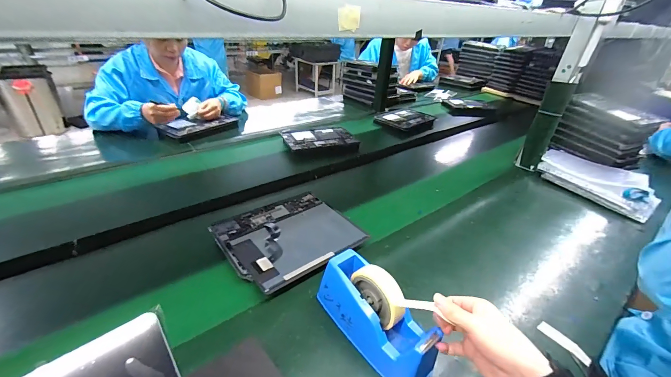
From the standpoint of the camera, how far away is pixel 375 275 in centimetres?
45.0

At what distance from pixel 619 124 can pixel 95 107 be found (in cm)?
170.1

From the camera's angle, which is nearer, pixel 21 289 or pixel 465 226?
pixel 21 289

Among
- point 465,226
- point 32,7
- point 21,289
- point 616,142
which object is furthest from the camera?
point 616,142

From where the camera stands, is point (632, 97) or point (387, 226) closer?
point (387, 226)

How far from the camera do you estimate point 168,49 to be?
1.000 m

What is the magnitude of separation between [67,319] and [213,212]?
13.43 inches

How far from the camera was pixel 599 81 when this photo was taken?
178.6 centimetres

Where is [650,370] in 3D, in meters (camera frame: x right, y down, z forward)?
(0.581, 0.337, 0.558)

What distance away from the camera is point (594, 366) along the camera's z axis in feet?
1.561

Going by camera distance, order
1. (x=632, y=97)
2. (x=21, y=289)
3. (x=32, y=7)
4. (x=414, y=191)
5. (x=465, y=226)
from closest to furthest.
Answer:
(x=32, y=7)
(x=21, y=289)
(x=465, y=226)
(x=414, y=191)
(x=632, y=97)

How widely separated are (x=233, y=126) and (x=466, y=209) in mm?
888

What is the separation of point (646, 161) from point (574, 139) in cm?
45.3

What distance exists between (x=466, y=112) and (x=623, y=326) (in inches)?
44.51

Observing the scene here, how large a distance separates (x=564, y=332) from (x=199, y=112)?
1166 millimetres

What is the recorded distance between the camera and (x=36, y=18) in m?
0.401

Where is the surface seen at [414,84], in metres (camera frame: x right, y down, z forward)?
(0.486, -0.644, 1.863)

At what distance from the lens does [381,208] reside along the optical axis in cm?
75.9

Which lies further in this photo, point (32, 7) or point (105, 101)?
point (105, 101)

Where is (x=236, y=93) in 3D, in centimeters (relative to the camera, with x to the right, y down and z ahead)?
(-41.8, -40.5, 128.2)

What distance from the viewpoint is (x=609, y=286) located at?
1.982 feet

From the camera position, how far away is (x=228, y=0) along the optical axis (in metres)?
0.272

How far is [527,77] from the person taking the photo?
73.31 inches
